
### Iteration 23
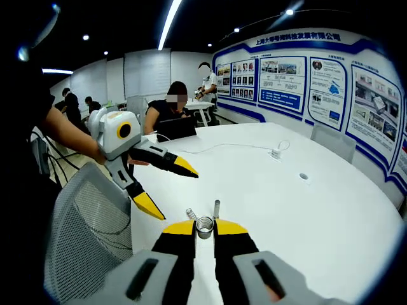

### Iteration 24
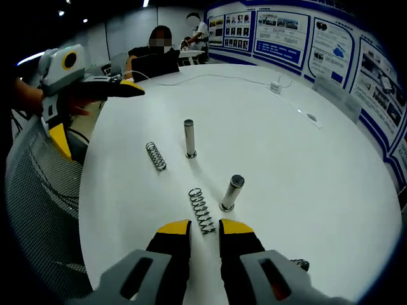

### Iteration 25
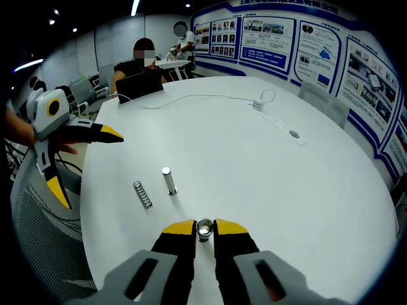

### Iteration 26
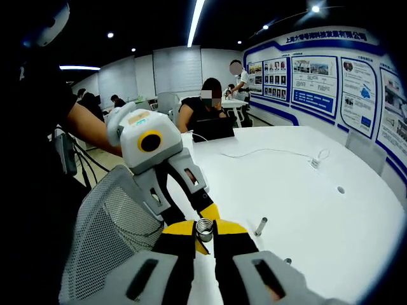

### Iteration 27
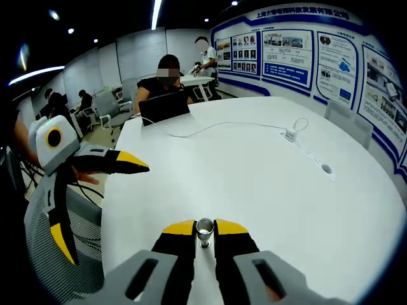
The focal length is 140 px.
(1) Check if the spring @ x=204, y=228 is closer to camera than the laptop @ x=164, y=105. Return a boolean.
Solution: True
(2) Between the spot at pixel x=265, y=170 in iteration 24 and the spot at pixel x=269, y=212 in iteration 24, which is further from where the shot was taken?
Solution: The spot at pixel x=265, y=170 in iteration 24
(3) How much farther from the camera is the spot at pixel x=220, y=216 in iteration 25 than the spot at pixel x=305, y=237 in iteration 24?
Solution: 7.8 centimetres
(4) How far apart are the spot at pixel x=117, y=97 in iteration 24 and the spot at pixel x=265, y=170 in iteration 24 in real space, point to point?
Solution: 51.3 centimetres
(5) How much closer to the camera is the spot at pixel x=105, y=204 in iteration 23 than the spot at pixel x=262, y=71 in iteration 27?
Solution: 196.0 centimetres
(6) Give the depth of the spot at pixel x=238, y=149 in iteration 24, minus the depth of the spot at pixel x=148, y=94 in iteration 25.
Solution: -35.0 centimetres
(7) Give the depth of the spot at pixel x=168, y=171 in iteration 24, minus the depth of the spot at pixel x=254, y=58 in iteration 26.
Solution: -291.8 centimetres
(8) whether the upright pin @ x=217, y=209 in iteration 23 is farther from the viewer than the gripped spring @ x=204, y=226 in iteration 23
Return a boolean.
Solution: True
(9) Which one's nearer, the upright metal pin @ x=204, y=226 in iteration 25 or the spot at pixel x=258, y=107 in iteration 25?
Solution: The upright metal pin @ x=204, y=226 in iteration 25
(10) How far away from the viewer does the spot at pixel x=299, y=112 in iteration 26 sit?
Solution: 215.5 centimetres
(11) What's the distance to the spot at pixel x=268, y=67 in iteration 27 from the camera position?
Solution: 198.7 centimetres
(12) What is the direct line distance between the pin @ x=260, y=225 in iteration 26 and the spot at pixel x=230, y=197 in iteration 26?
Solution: 13.7 centimetres
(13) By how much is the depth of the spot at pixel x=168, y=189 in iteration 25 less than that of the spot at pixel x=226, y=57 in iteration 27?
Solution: 289.2 centimetres
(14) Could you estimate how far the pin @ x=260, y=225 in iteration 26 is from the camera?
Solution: 22.4 centimetres
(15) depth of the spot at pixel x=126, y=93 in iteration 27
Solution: 224.2 centimetres
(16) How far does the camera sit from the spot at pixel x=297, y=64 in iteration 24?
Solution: 135.2 centimetres
